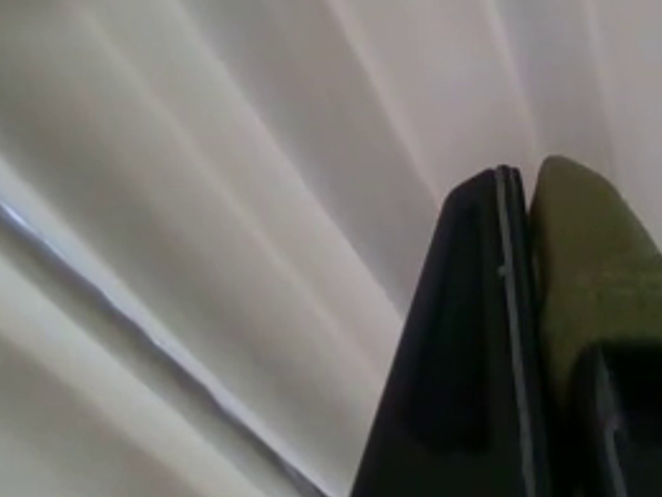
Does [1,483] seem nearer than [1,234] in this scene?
No

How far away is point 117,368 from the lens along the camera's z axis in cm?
79.8

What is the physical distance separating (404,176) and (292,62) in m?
0.195

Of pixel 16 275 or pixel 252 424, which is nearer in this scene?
pixel 16 275

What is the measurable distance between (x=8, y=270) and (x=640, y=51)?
1.890ft

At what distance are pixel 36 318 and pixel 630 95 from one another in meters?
0.580

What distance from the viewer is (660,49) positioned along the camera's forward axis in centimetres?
74.2

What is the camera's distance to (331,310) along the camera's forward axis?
89.4 cm

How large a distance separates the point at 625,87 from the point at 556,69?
12.6 cm

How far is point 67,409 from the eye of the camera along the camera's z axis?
897 mm

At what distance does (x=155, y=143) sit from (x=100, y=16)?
0.402 feet

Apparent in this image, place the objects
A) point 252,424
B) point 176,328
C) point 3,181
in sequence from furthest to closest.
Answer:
1. point 252,424
2. point 176,328
3. point 3,181

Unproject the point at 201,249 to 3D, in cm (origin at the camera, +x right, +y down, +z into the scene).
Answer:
(-11.2, -0.1, 77.6)

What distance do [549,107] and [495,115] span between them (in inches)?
1.93

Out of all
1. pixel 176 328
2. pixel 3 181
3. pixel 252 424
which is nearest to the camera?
pixel 3 181

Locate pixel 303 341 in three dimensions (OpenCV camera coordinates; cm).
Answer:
(-2.6, 9.7, 90.9)

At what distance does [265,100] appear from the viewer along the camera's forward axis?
0.628 meters

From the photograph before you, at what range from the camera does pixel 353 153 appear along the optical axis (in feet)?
2.387

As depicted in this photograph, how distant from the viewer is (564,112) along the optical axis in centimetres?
73.7

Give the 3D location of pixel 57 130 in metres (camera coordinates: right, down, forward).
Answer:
(-0.193, -0.086, 0.635)

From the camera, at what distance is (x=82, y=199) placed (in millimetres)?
662

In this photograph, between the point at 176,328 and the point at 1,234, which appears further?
the point at 176,328

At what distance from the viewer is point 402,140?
77.8 cm
